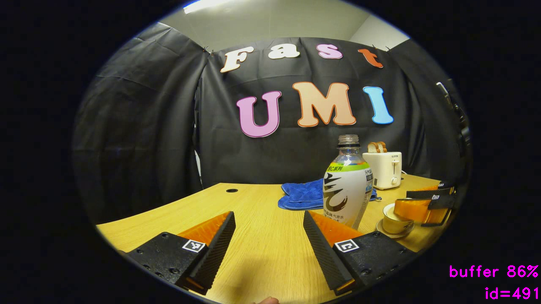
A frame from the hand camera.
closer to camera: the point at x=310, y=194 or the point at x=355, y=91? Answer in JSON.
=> {"value": "point at x=310, y=194"}
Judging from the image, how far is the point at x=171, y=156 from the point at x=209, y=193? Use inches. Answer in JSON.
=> {"value_in": 13.3}
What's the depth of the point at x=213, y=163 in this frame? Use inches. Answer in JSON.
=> {"value_in": 25.0}
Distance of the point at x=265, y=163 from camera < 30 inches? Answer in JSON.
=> {"value": true}
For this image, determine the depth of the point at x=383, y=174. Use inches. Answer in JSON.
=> {"value_in": 12.4}
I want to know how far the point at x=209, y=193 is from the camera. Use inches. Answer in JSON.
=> {"value_in": 18.1}
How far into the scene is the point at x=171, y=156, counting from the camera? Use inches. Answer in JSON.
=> {"value_in": 22.2}
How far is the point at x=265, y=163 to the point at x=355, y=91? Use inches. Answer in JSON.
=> {"value_in": 25.3}
